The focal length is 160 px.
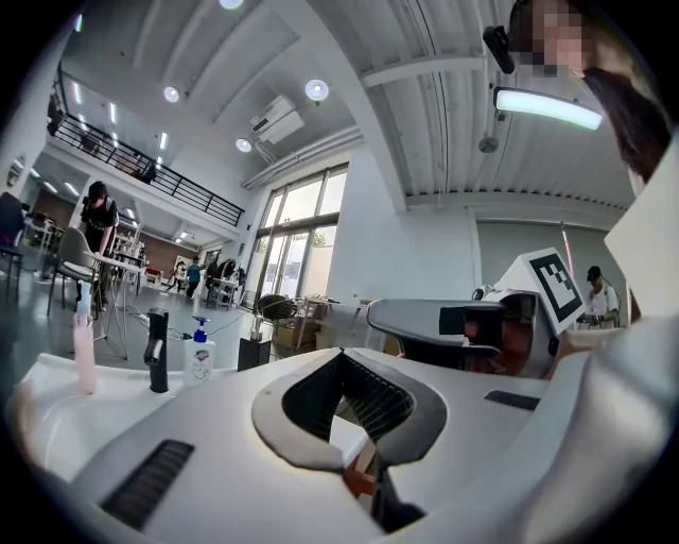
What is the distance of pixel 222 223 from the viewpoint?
4.786 meters

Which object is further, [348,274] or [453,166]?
[348,274]

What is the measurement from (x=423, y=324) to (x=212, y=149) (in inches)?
296.50

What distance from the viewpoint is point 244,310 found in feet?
13.467

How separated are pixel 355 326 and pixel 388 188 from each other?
2008 mm

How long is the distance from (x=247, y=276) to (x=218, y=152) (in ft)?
15.723

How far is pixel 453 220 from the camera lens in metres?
2.108

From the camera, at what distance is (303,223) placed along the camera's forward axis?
399.2cm

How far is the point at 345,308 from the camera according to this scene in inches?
94.93

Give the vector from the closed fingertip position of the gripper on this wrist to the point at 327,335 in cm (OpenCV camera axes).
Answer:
(-21.3, 93.4, 223.4)

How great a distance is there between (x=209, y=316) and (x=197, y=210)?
379.8cm

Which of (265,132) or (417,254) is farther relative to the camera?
(265,132)

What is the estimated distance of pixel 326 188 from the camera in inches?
161.61

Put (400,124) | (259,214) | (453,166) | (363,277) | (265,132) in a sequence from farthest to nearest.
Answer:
(259,214)
(265,132)
(363,277)
(453,166)
(400,124)

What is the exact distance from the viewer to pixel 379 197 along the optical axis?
282.8 cm

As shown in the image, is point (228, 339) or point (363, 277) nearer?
point (228, 339)

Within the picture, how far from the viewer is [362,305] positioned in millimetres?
2092

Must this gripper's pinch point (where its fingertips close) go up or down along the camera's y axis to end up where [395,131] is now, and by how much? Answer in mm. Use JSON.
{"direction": "up", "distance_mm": 1604}

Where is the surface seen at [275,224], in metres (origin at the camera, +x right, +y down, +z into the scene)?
(-2.036, -1.419, 4.717)

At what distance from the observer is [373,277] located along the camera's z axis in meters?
2.506

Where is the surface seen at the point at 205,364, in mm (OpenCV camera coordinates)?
(-308, 215, 270)

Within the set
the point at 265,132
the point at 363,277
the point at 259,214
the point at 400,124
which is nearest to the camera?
the point at 400,124

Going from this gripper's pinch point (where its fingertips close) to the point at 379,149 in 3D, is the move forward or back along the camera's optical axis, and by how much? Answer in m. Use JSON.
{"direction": "forward", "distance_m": 1.356}

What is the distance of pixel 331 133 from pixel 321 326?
16.477 feet

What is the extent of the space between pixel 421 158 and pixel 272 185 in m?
5.237

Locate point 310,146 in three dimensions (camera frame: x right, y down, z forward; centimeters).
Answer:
(-84.3, -344.1, 378.0)

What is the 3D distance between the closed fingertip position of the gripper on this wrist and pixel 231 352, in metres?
1.974
